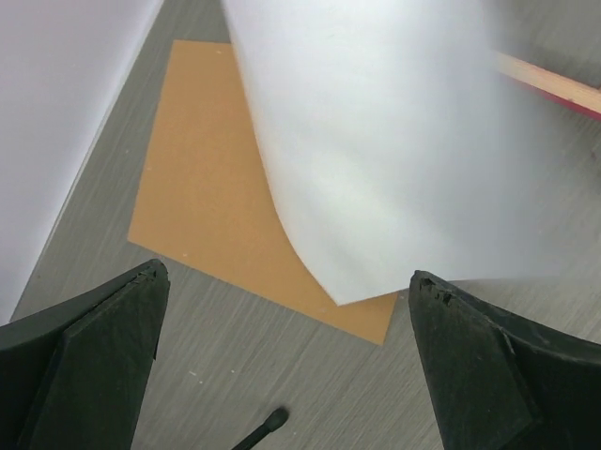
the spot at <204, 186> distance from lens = 0.549 m
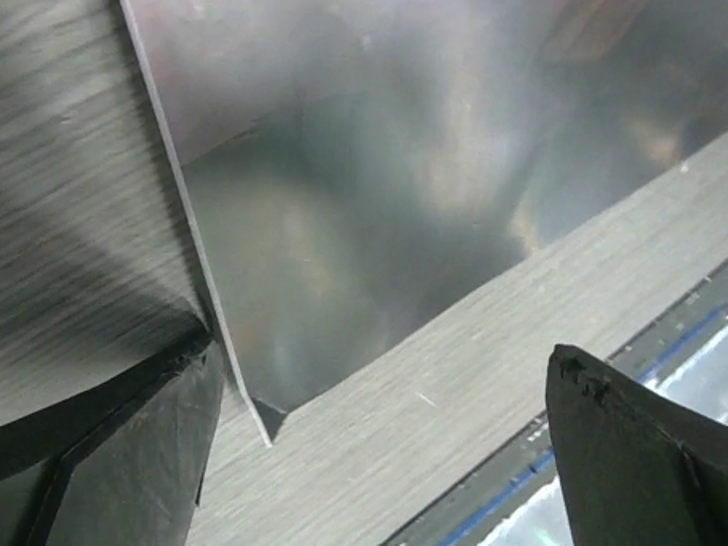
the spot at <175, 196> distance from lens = 0.121 m
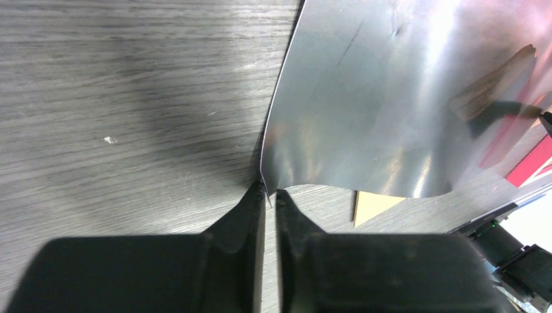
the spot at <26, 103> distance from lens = 0.078 m
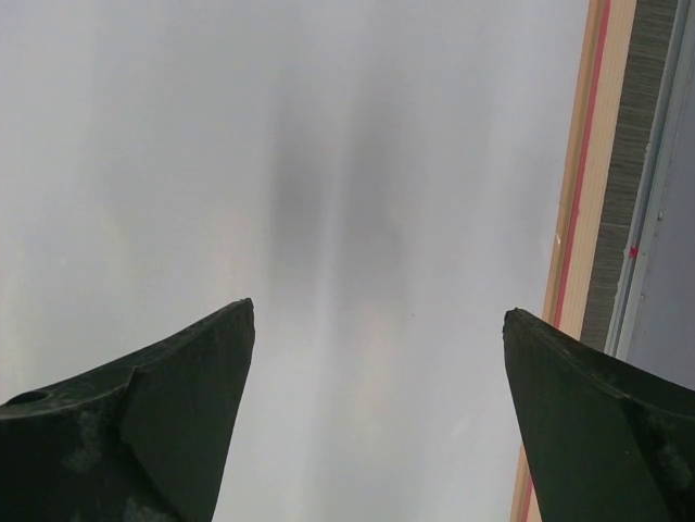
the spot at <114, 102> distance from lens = 0.245 m
